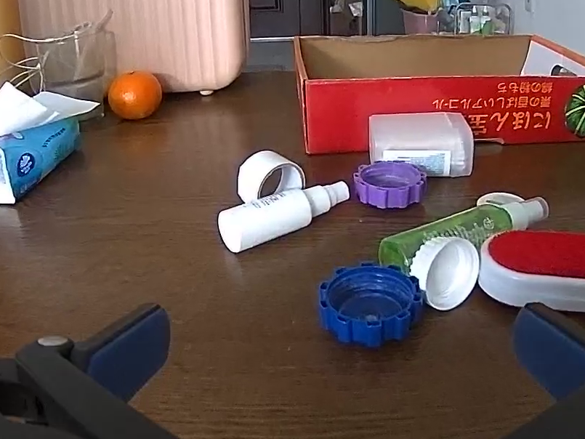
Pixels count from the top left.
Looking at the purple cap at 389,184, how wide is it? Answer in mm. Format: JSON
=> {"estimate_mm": 54}
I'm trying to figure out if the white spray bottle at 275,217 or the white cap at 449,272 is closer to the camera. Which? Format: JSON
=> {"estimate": "white cap"}
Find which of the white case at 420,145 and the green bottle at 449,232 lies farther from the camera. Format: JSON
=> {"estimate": "white case"}
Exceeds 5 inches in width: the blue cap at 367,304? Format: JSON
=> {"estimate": false}
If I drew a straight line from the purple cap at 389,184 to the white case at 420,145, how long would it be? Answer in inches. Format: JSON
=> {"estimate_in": 2.1}
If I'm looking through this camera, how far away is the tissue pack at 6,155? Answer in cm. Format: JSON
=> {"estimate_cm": 39.2}
